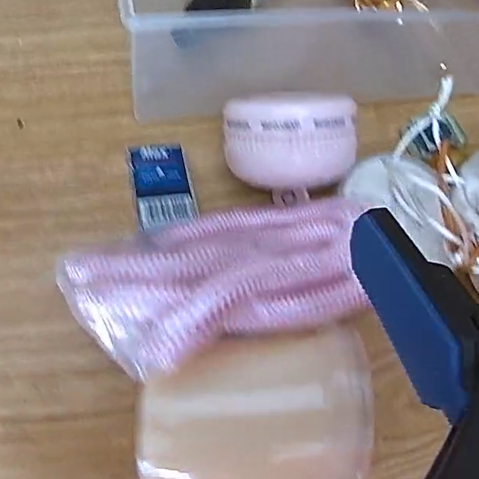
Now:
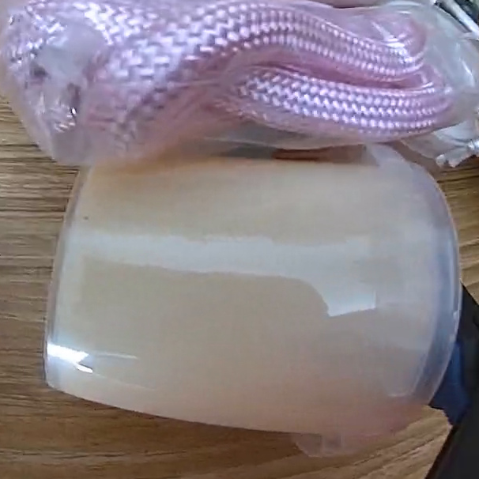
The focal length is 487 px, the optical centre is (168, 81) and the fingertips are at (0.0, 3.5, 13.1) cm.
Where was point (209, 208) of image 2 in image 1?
[224, 382]
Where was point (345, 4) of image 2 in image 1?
[319, 189]
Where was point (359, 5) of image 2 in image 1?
[329, 189]
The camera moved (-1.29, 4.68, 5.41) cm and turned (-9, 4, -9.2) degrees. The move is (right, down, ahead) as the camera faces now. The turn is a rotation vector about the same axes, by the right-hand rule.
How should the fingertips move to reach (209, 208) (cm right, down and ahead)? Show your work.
Same point in image 1: (224, 382)
Lens distortion: too large to triangulate
Depth by eye: about 7.9 cm
Right of the camera = (x - centre x) * depth / focal length = (209 - 168) * 7.9 / 487 = 0.7 cm
Down from the camera = (y - centre y) * depth / focal length = (208 - 81) * 7.9 / 487 = 2.1 cm
Offset = (right, down, depth) - fingertips = (0.7, 2.1, 7.9) - (0.0, 3.5, 13.1) = (0.7, -1.4, -5.2) cm
Between the fingers? no
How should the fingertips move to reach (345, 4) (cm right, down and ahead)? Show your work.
Same point in image 1: (319, 189)
Lens distortion: too large to triangulate
Depth by eye: about 14.9 cm
Right of the camera: about 5.7 cm
Down from the camera: about -2.5 cm
Offset = (right, down, depth) - fingertips = (5.7, -2.5, 14.9) - (0.0, 3.5, 13.1) = (5.7, -6.0, 1.8) cm
Between the fingers? no
